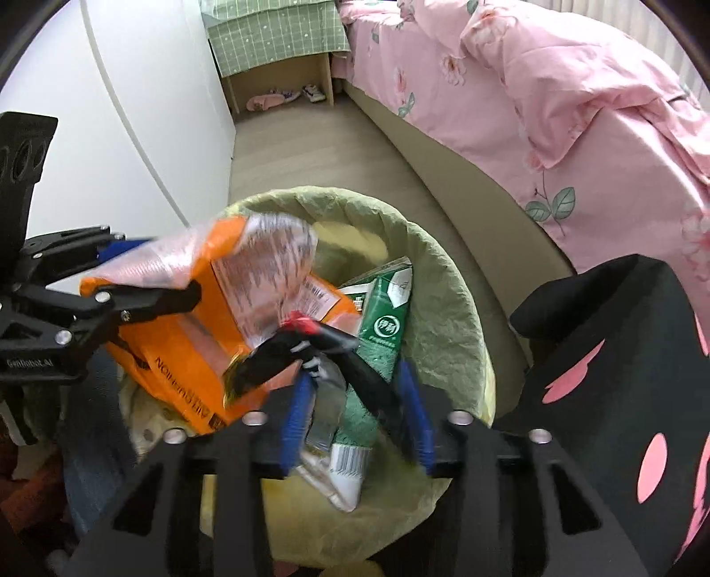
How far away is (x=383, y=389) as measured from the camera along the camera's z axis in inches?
4.25

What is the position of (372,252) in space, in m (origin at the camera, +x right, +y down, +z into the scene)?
(0.012, -0.032, 0.192)

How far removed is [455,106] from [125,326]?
70.0 cm

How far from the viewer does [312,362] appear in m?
0.106

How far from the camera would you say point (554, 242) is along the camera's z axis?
38.0cm

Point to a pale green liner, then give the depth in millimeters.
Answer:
(448, 306), 148 millimeters

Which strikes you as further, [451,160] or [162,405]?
[451,160]

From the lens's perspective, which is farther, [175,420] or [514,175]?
[514,175]

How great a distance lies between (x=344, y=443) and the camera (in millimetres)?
147

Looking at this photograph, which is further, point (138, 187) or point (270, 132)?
point (270, 132)

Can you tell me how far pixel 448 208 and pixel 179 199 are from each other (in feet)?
2.339

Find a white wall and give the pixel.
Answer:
(111,132)

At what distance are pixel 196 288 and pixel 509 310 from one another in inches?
25.32

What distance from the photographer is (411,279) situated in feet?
0.585

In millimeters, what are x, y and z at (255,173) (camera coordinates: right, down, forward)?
(-411, -515, 1010)

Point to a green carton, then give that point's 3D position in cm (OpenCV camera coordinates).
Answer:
[383,320], at (1.9, 1.5, 17.8)

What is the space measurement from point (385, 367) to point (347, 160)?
100.5 centimetres

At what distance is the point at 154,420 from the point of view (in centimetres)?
11.7

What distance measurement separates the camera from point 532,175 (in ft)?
1.227

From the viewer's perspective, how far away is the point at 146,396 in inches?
4.76
